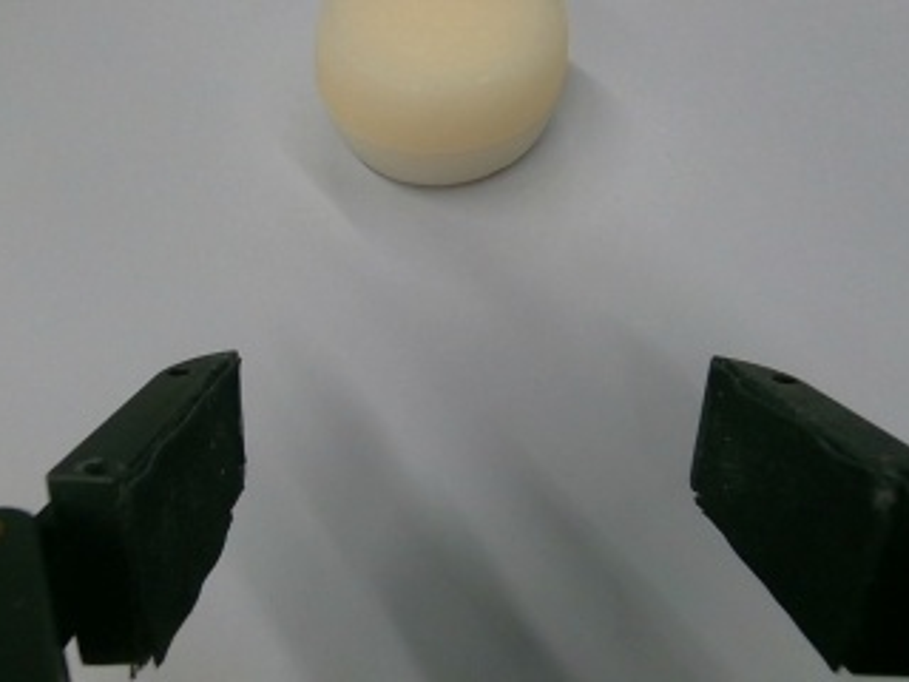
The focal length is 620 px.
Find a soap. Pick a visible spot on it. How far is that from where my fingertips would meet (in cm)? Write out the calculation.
Where the fingertips would meet: at (456, 376), depth ≈ 11.2 cm
Soap: at (441, 69), depth ≈ 14.3 cm
Ahead = object depth − fingertip depth = 14.3 − 11.2 = 3.1 cm
Right of the fingertips ≈ -0.1 cm
Down from the fingertips ≈ -6.9 cm
Straight-line distance = √(ahead² + right² + down²) = √(3.1² + (-0.1)² + (-6.9)²) = 7.6 cm
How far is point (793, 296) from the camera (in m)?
0.15
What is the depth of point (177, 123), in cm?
18.8
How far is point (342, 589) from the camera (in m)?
0.13
